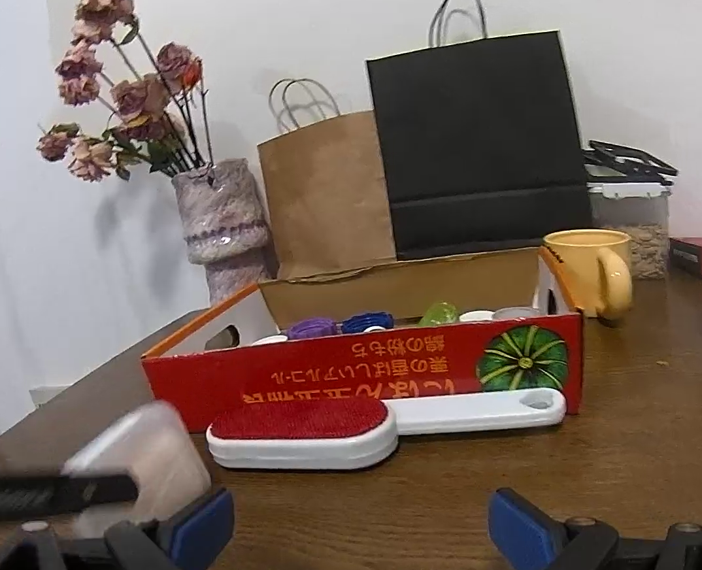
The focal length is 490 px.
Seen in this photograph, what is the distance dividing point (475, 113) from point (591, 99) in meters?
0.201

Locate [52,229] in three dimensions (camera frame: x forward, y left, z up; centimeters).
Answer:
(101.5, 71.2, 16.5)

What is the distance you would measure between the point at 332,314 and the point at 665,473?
1.333 feet

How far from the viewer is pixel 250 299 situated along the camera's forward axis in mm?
553

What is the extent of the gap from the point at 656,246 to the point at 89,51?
2.631 feet

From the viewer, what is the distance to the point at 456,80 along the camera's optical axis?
565mm

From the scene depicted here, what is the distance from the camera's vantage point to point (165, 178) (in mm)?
873

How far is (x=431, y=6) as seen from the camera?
642mm

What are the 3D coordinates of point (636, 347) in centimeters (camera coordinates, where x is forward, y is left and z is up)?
(36.4, -24.5, -4.4)

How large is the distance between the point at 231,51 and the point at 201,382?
638mm

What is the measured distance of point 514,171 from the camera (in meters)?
0.567

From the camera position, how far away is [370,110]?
2.181ft

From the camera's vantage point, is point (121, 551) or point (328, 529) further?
point (328, 529)

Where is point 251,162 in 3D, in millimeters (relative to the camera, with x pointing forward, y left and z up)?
(802, 167, 212)

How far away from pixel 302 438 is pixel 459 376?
0.106 metres

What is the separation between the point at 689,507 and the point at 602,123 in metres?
0.586

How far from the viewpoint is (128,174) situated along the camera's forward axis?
70.6 centimetres

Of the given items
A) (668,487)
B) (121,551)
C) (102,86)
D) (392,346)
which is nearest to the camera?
(121,551)

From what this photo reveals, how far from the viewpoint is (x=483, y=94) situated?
21.95 inches

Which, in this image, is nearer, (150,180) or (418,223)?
(418,223)

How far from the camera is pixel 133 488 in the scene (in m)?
0.189

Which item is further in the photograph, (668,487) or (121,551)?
(668,487)

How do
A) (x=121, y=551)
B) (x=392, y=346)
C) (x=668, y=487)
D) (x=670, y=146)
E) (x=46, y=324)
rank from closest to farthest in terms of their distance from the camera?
(x=121, y=551)
(x=668, y=487)
(x=392, y=346)
(x=670, y=146)
(x=46, y=324)
